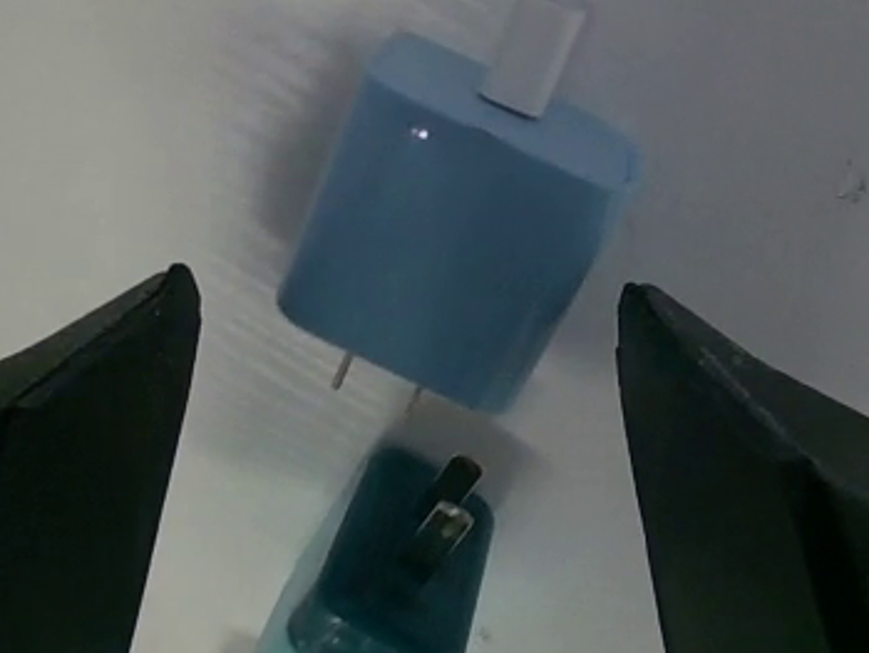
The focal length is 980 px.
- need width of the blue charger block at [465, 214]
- Close to 0.04 m.
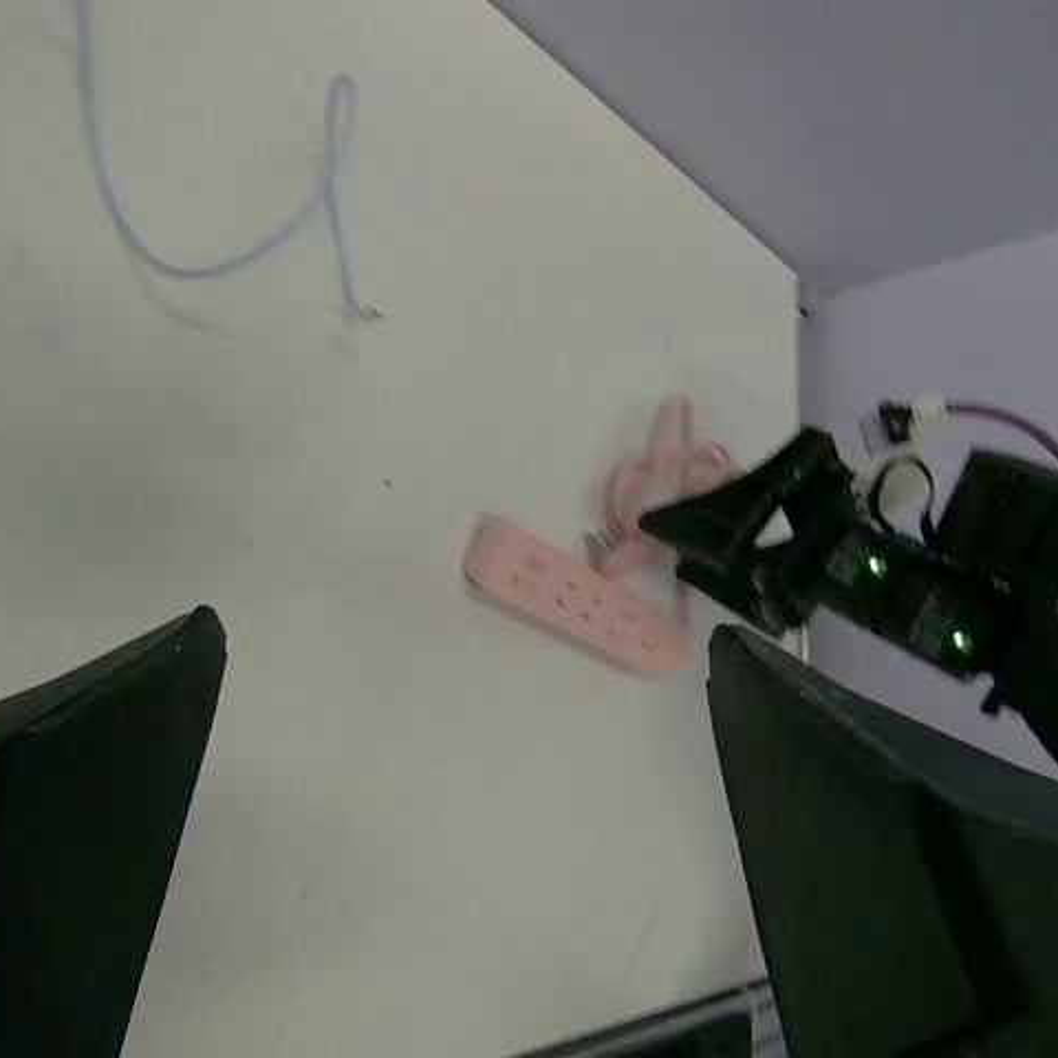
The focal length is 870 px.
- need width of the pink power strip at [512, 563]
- Close to 0.05 m.
